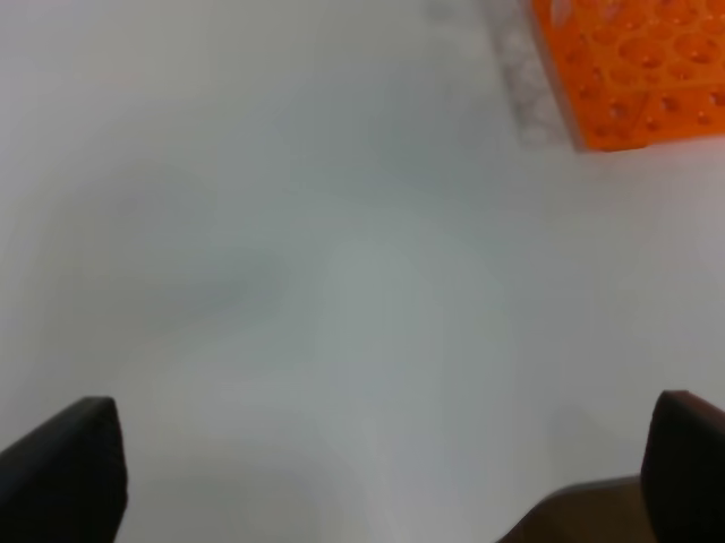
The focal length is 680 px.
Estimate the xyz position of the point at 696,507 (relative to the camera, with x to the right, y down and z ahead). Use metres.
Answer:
(0.045, 0.032, 0.096)

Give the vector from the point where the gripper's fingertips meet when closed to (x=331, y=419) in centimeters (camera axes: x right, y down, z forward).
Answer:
(-2.2, 4.1, 21.5)

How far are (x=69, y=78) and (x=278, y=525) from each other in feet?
1.09

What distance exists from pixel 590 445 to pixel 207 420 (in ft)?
0.61

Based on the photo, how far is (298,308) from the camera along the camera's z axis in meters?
0.37

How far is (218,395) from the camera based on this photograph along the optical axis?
1.133 feet

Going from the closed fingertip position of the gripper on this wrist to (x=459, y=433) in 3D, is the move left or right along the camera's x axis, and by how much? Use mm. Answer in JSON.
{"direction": "right", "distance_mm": 41}

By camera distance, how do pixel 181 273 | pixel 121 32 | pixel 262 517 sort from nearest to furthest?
1. pixel 262 517
2. pixel 181 273
3. pixel 121 32

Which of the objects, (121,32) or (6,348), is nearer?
(6,348)

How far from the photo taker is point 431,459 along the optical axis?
1.078ft

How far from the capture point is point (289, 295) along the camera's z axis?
14.92 inches

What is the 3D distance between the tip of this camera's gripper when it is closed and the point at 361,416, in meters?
0.22

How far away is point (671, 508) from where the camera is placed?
9.7 centimetres

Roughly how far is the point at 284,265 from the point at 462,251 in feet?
0.34

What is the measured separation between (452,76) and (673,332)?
0.22m

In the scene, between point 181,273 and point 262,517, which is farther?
point 181,273

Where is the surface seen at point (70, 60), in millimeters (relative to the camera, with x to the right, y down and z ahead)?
(-205, -148, 476)

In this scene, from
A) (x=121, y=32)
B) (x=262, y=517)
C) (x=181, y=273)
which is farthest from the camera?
(x=121, y=32)

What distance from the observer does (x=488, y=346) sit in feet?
1.20

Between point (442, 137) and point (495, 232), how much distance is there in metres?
0.08

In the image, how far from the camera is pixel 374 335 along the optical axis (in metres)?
0.37

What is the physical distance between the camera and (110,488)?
0.312ft

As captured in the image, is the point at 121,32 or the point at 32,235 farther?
the point at 121,32

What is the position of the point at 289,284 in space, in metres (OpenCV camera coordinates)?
(-0.045, 0.005, 0.383)

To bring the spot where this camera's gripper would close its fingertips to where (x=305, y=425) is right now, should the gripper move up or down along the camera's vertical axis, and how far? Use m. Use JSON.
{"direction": "down", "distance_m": 0.044}

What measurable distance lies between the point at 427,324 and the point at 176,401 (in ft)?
0.44

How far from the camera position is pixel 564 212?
415 millimetres
